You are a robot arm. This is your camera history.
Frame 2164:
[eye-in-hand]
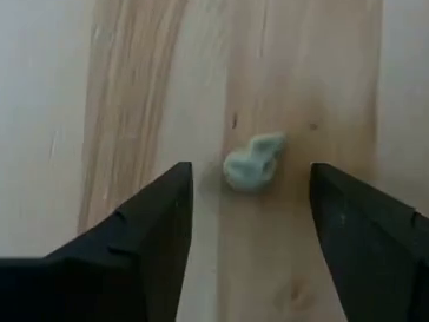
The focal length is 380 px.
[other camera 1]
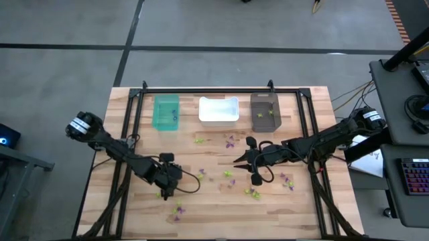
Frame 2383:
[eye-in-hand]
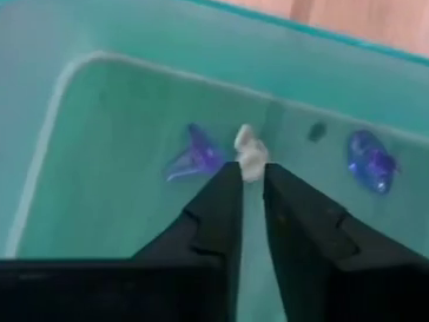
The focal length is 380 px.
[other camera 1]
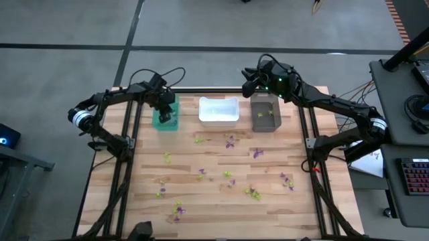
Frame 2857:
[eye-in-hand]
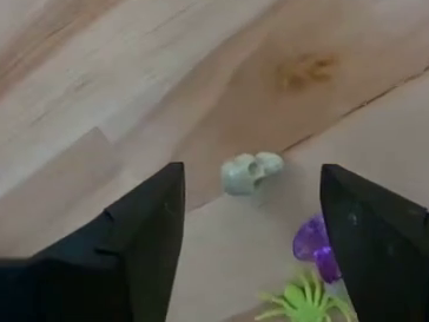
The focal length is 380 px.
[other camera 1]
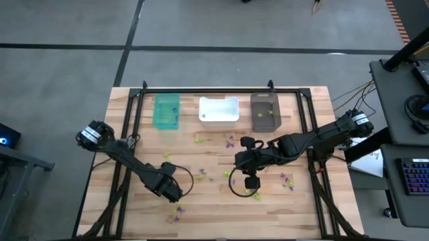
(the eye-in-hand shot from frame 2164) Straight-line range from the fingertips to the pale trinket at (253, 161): 0.6 cm.
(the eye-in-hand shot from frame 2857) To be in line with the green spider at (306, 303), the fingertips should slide 2.0 cm to the right.
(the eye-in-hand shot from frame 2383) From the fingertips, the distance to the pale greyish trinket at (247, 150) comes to 3.3 cm.
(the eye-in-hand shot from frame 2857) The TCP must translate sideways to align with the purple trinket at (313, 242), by 2.1 cm to the right.
